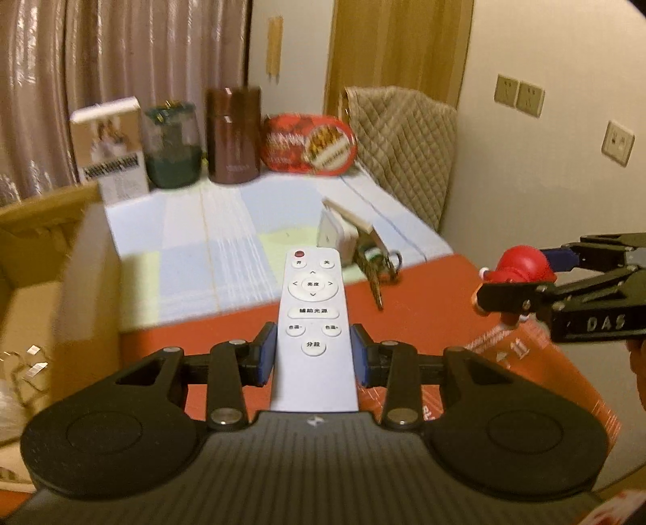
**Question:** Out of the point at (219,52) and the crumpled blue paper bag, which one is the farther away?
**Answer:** no crumpled blue paper bag in view

**Question:** Is a white remote control visible? (Y/N)
**Answer:** Y

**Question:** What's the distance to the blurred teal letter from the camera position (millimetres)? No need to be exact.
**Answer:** can't see any blurred teal letter

